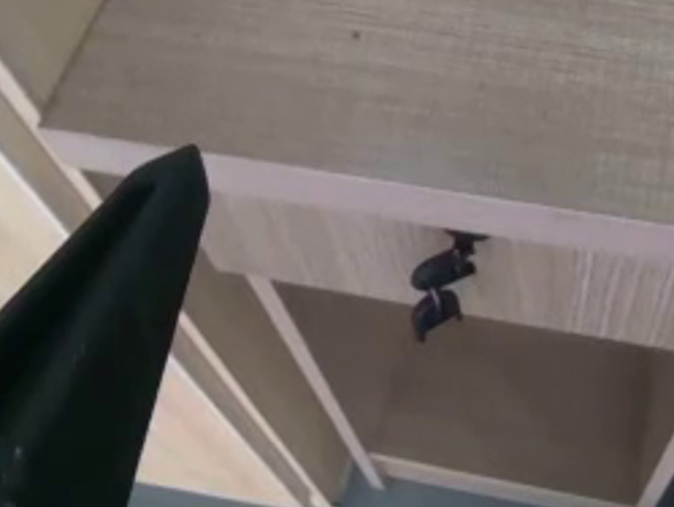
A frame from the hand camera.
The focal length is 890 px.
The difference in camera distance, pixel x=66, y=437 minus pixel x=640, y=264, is -25.6 centimeters.
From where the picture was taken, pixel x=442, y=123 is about 33.0 centimeters away.
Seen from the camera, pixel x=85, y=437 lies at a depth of 9.6 centimeters.
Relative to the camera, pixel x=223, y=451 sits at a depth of 70.6 centimeters.
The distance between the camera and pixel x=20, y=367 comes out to 9.6 centimeters.
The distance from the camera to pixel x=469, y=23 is 35.0 centimeters.
